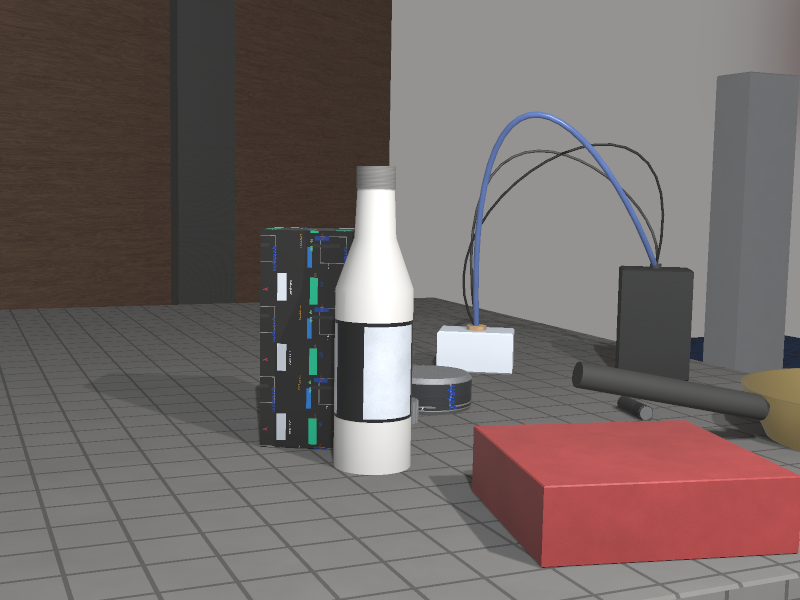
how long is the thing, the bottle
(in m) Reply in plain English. The real-world length of the bottle comes to approximately 0.231 m.
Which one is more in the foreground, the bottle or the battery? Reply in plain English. In the depth comparison of the bottle and the battery, the closer one is the bottle.
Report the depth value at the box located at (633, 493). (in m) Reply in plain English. From the look of it, the box located at (633, 493) is 0.604 m from the camera.
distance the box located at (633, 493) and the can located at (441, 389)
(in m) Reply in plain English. The actual distance between the box located at (633, 493) and the can located at (441, 389) is close to 0.399 m.
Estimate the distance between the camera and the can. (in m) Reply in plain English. From the viewpoint of this photo, the can is 0.991 m away.
